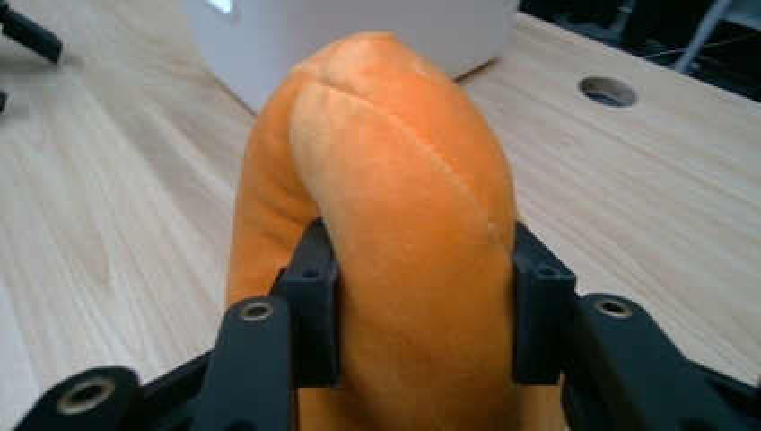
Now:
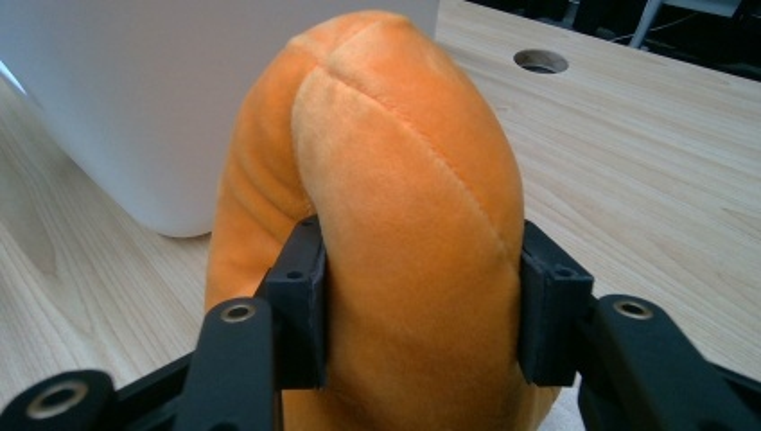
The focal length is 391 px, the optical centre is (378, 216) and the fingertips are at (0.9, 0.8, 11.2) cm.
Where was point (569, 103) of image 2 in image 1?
[640, 143]
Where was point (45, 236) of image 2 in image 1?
[99, 240]
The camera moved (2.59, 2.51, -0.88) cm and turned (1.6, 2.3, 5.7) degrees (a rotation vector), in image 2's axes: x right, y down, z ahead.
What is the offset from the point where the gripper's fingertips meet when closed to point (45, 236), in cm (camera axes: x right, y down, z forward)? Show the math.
In image 1: (99, 240)
Lens distortion: small
Without the rotation = (99, 240) rotated by (-1.6, -2.3, -5.7) degrees = (78, 281)
Parallax in y = 281 - 236 = 45 px
Pixels from centre = 281 - 216 = 65 px
Depth = (focal length × move down - pixels from centre × move ahead) / parallax = (391 × 2.51 - 65 × (-0.88)) / 45 = (981.41 - (-57.2)) / 45 = 1038.61 / 45 = 23.1 cm
Right of the camera ≈ -19.9 cm
Down from the camera ≈ 1.2 cm
Offset = (right, down, depth) - fingertips = (-19.9, 1.2, 23.1) - (0.9, 0.8, 11.2) = (-20.8, 0.4, 11.9) cm
Between the fingers? no
